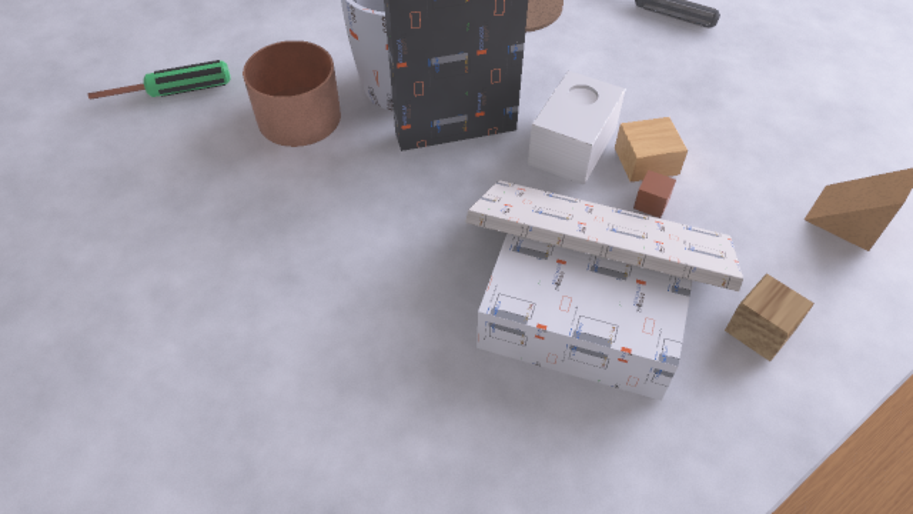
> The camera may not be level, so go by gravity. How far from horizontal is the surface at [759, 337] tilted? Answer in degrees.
~90°
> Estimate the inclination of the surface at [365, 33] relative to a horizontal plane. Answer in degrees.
~88°
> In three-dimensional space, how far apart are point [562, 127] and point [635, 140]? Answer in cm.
~6 cm
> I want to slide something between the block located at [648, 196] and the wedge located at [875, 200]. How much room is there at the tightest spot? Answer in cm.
~10 cm
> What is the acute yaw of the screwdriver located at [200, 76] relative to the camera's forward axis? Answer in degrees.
~73°
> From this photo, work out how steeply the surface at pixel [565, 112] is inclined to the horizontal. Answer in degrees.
~0°
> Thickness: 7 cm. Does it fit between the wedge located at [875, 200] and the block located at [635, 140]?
Yep
